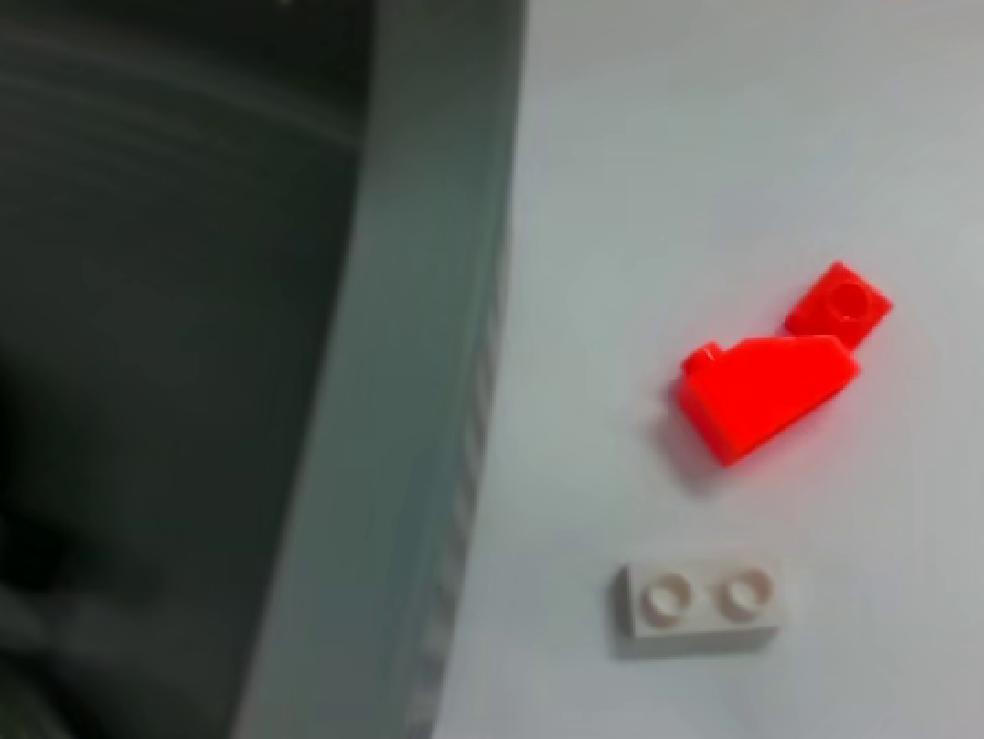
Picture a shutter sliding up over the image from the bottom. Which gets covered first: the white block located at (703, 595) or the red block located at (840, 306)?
The white block
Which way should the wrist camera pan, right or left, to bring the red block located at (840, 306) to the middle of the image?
Right
